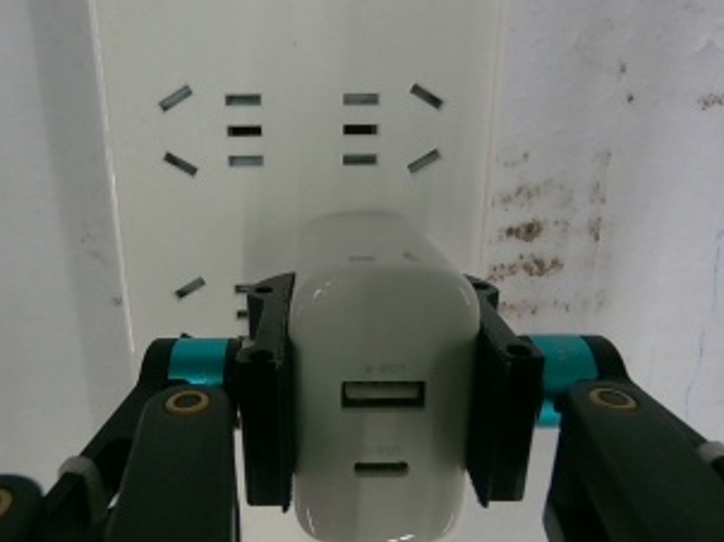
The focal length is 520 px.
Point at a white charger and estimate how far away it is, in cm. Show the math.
Position in the image: (382, 308)
Edge pixels: (296, 378), (471, 378)
Apparent size = 471 - 296 = 175 px
True size ≈ 2.8 cm
Distance from the camera = focal length × true size / apparent size = 520 × 2.8 / 175 = 8.3 cm
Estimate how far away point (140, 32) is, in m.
0.104
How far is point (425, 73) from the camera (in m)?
0.108
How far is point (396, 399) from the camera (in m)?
0.085
